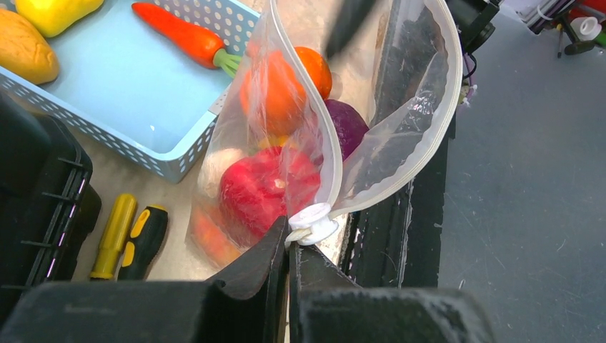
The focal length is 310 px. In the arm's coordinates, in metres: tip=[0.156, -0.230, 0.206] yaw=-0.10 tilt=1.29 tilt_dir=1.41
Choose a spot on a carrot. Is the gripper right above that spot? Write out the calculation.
Carrot: at (199, 42)
Going straight down, the gripper lands at: (258, 275)
Error right in the image ≈ -0.095 m
Error up in the image ≈ 0.262 m
Image right, in the arm's axes = (cos(yaw), sin(yaw)) = (cos(-0.10), sin(-0.10)) = (0.995, -0.100)
Image up, in the arm's axes = (-sin(yaw), cos(yaw)) = (0.100, 0.995)
Move = error right × image right + error up × image up = -0.095 × (0.995, -0.100) + 0.262 × (0.100, 0.995) = (-0.068, 0.270) m
Target = tip + move = (0.156, -0.230) + (-0.068, 0.270) = (0.088, 0.040) m
Length of the move = √((-0.068)² + 0.270²) = 0.278 m
Lined up (within 0.02 m)? 0.278 ≥ 0.02, so no
